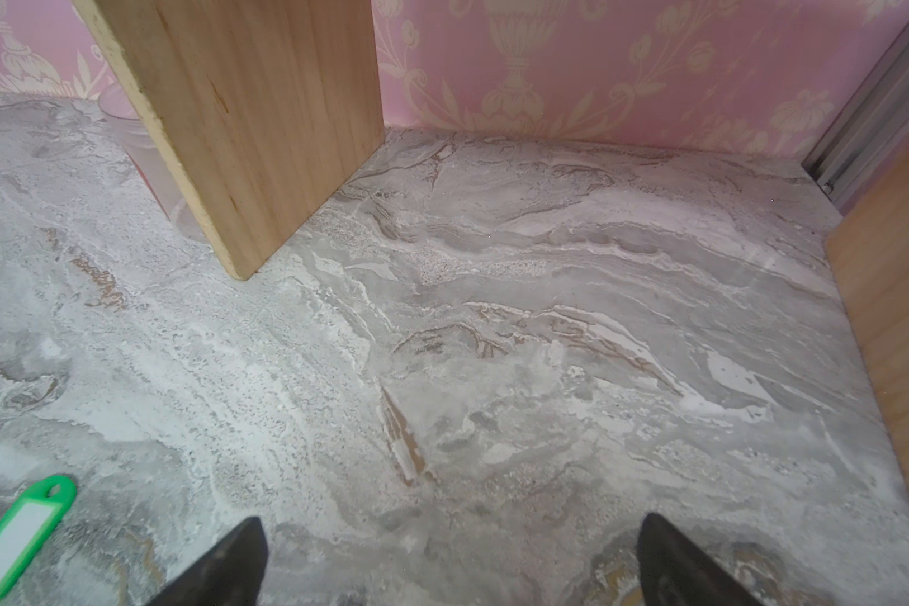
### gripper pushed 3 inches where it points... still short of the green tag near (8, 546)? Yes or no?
No

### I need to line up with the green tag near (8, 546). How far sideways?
Maybe 7.1 inches left.

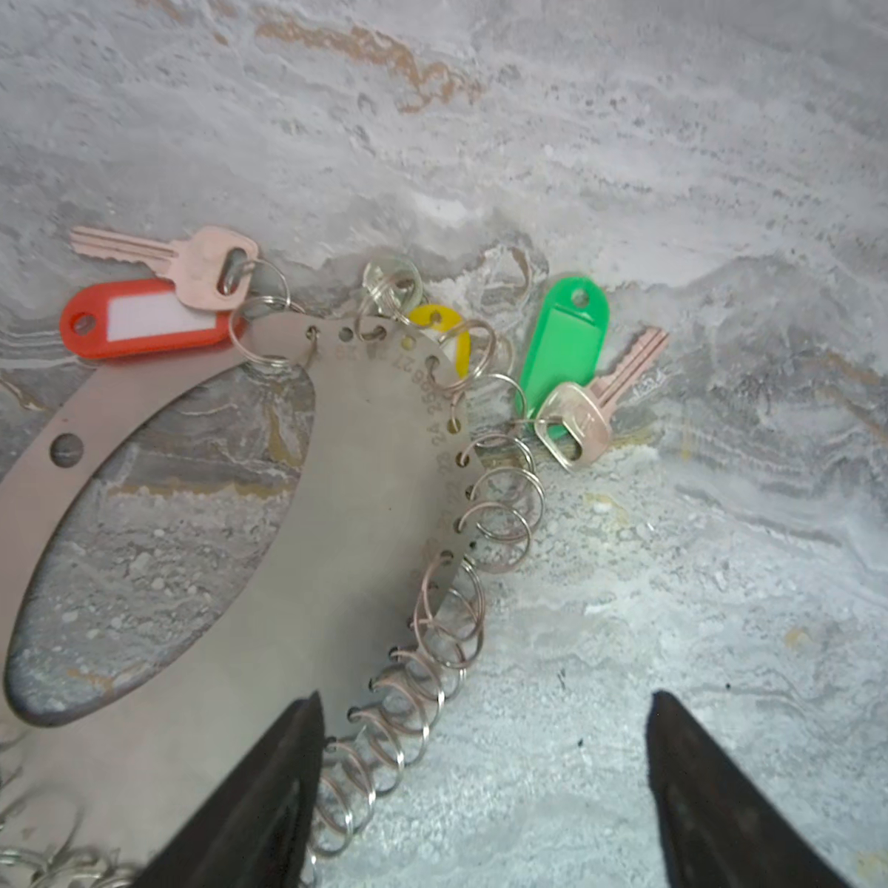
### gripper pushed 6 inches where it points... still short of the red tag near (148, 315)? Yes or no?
No

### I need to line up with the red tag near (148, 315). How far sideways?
Maybe 3.7 inches left.

